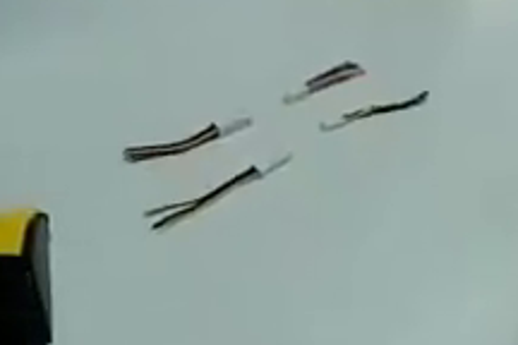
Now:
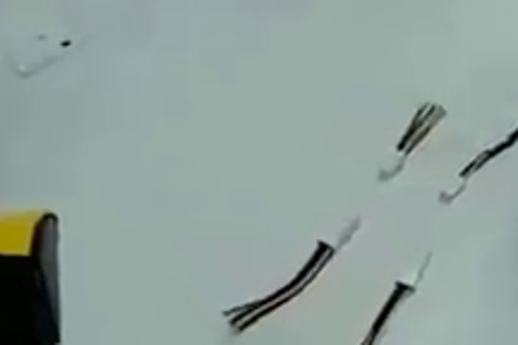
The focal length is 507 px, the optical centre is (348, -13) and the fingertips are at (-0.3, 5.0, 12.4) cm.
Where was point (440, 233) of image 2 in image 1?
[306, 148]
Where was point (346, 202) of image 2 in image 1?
[249, 107]
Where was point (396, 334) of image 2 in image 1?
[235, 200]
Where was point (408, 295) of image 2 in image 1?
[256, 178]
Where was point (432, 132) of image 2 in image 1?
[344, 83]
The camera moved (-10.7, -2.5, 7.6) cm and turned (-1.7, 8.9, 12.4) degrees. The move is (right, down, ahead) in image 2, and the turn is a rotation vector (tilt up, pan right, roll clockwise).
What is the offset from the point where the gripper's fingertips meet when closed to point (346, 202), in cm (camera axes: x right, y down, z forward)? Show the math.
In image 1: (249, 107)
Lens distortion: noticeable, but triangulation still works here
Corrected for the turn = (249, 107) rotated by (1.7, -8.9, -12.4) degrees = (194, 123)
Shift in x = 194 − 346 = -152 px
Pixels from centre = 194 − 348 = -154 px
Depth = (focal length × move right − pixels from centre × move ahead) / shift = (507 × (-10.7) − (-154) × 7.6) / (-152) = (-5424.9 − (-1170.4)) / (-152) = -4254.5 / (-152) = 28.0 cm
Right of the camera ≈ -0.1 cm
Down from the camera ≈ 12.7 cm
From the fingertips = (right, down, depth) − fingertips = (-0.1, 12.7, 28.0) − (-0.3, 5.0, 12.4) = (0.2, 7.7, 15.6) cm
Between the fingers? no
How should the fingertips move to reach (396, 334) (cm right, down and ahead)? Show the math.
In image 1: (235, 200)
Lens distortion: too large to triangulate
Depth ≈ 19.4 cm
Right of the camera ≈ 2.2 cm
Down from the camera ≈ 16.1 cm
From the fingertips = (right, down, depth) − fingertips = (2.2, 16.1, 19.4) − (-0.3, 5.0, 12.4) = (2.5, 11.1, 7.0) cm
Between the fingers? no
